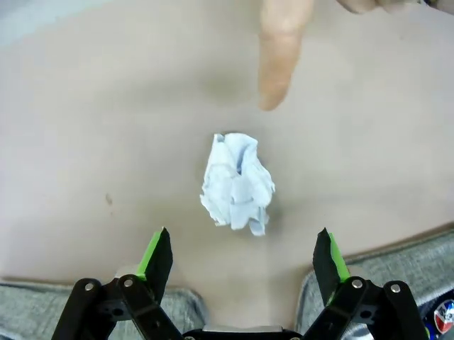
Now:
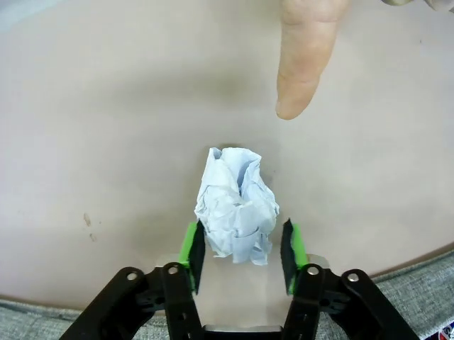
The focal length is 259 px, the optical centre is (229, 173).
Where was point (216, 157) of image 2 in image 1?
[218, 141]
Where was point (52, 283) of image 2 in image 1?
[72, 261]
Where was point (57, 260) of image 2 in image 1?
[78, 238]
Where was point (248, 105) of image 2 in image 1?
[246, 99]
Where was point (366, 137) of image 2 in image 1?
[350, 124]
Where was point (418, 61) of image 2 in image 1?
[399, 56]
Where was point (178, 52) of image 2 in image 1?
[186, 55]
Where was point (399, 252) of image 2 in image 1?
[389, 230]
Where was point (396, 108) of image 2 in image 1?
[377, 98]
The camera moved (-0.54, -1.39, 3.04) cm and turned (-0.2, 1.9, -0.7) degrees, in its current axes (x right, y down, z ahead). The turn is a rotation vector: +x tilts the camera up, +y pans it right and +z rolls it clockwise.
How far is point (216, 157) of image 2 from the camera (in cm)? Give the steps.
In image 1: (218, 141)
Lens distortion: small
Without the rotation = (218, 141) rotated by (0.2, -1.9, 0.7) degrees = (210, 140)
Disparity in y = 140 - 157 = -17 px
Pixels from centre = 140 - 173 = -33 px
Depth = (focal length * move down - pixels from centre * move ahead) / disparity = (259 * (-1.39) - (-33) * 3.04) / (-17) = (-360.01 - (-100.32)) / (-17) = -259.69 / (-17) = 15.3 cm
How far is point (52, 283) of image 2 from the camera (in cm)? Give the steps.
In image 1: (72, 261)
Lens distortion: too large to triangulate
Depth ≈ 17.5 cm
